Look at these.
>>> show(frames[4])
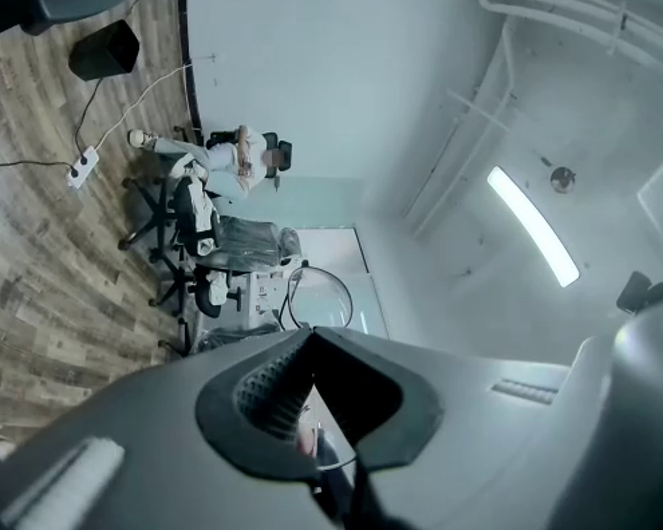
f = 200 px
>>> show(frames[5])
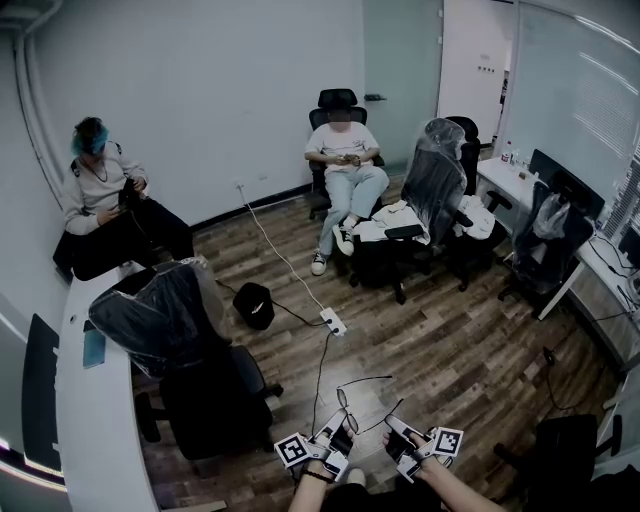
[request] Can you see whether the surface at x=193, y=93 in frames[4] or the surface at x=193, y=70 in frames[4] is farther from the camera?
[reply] the surface at x=193, y=93 in frames[4]
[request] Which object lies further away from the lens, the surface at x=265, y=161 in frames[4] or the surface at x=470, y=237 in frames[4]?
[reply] The surface at x=470, y=237 in frames[4] lies farther out.
